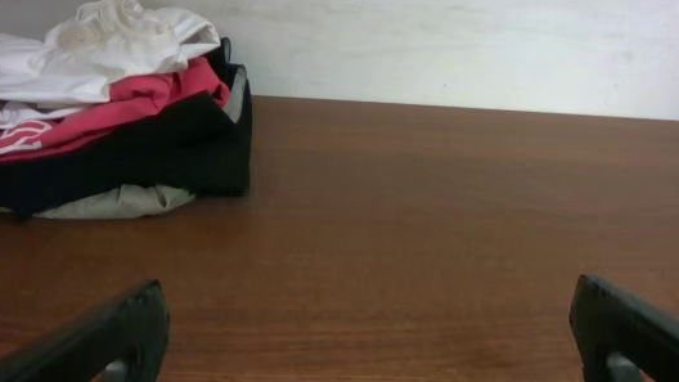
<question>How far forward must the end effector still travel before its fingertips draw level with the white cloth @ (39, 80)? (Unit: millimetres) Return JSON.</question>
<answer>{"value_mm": 300}</answer>
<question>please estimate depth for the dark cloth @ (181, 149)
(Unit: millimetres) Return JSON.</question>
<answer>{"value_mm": 387}</answer>
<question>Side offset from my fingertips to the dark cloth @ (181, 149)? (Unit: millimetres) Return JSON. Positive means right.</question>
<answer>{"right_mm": -178}</answer>
